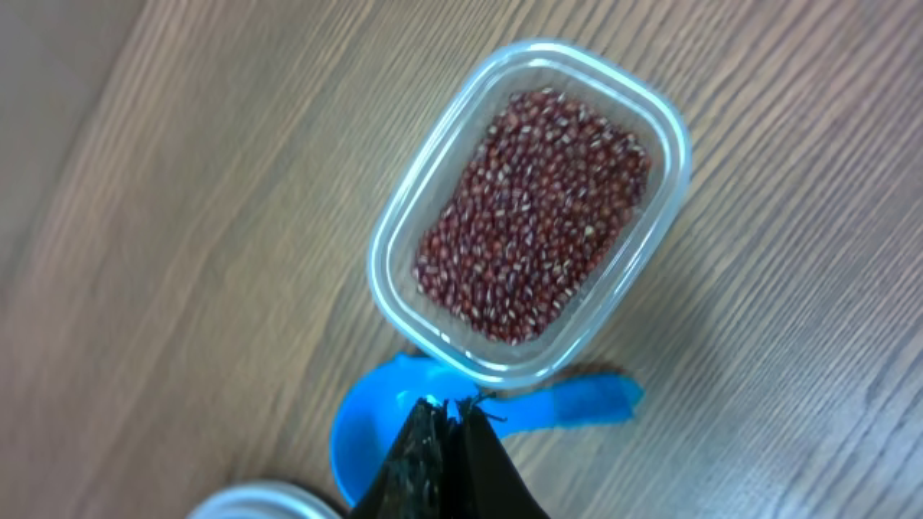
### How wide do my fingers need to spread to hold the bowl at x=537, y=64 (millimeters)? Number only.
118

